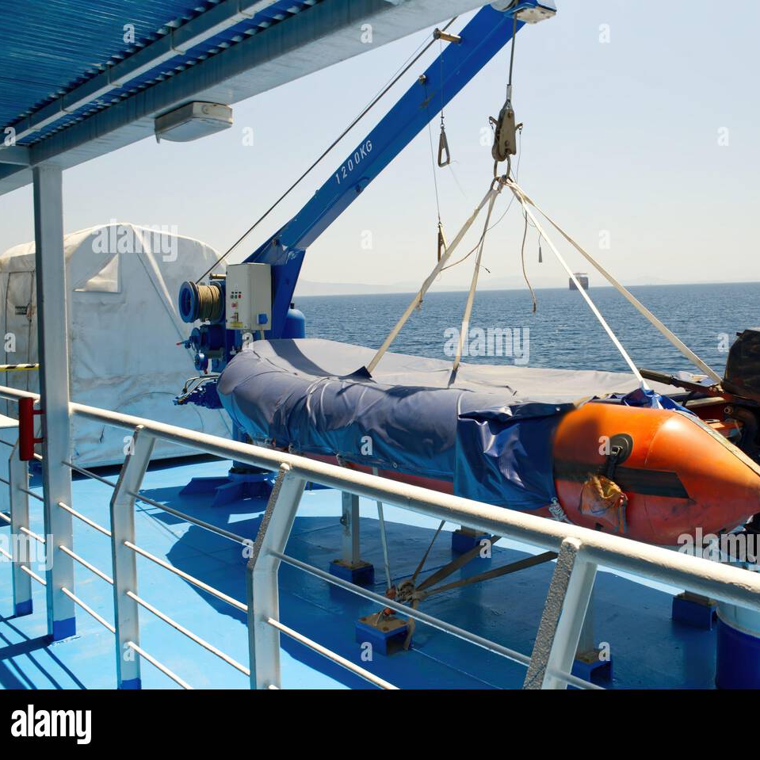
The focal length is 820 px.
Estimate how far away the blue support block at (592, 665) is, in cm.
428.9
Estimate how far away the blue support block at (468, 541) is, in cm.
634.0
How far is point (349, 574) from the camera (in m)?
5.582
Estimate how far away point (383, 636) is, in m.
4.586
